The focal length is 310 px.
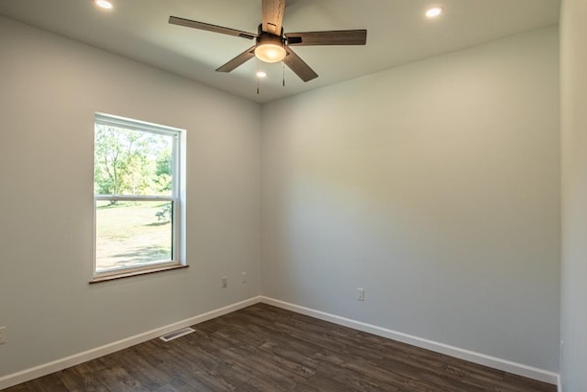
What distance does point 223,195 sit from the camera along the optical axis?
4.04 metres

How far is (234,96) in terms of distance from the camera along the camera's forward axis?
13.7ft

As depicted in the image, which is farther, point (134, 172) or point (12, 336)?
point (134, 172)

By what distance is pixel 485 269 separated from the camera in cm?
273

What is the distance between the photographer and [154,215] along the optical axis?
3.52 m

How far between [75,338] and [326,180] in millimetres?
2937

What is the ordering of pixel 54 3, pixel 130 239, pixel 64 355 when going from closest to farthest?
pixel 54 3
pixel 64 355
pixel 130 239

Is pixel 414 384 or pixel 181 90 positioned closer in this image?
pixel 414 384

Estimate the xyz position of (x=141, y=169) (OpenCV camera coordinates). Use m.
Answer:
(-1.65, -0.29, 3.40)

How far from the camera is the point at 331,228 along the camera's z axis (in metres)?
3.76

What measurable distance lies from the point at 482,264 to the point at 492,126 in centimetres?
121

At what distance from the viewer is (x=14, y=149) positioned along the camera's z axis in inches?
97.0

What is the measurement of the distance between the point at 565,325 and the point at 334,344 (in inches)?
73.9

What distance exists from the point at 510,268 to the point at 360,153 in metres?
1.78

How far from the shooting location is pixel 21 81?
8.22 feet

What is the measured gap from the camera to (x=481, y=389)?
2361 millimetres

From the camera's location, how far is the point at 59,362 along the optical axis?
8.64ft

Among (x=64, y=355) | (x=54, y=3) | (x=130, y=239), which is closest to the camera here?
(x=54, y=3)

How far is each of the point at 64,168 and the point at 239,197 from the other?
199 cm

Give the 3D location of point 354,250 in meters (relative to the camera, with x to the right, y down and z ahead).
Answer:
(0.69, 0.62, 3.55)

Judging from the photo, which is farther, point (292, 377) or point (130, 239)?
point (130, 239)

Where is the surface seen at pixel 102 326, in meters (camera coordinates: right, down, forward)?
(-1.79, 1.22, 2.91)

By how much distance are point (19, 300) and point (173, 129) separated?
2.10 meters
